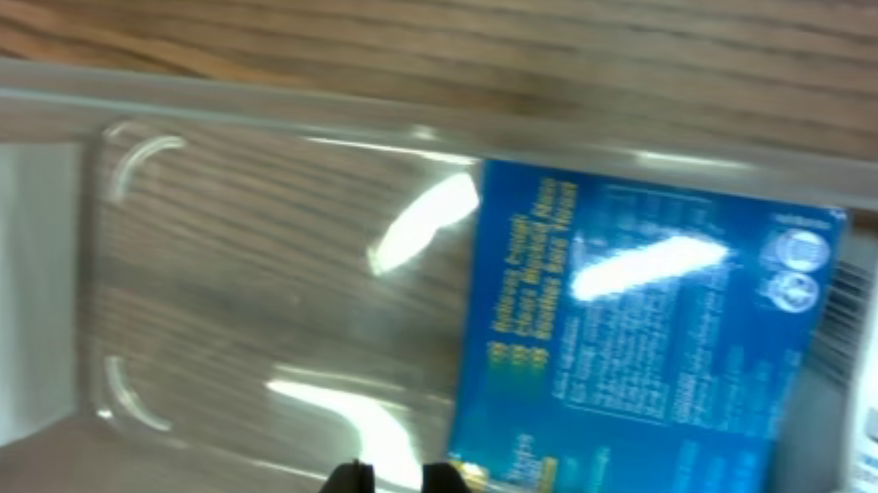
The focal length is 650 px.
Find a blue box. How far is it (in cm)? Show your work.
Location: (652, 283)
Opposite edges: (462, 375), (776, 419)
Size in the image = sqrt((776 - 462)^2 + (419 - 375)^2) = 317 px
Actual size: about 7.3 cm
Distance from the camera = focal length * actual size / size in the image = 650 * 7.3 / 317 = 15.0 cm
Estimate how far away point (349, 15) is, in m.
0.188
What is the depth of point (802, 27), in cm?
16.5
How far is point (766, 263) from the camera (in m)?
0.146
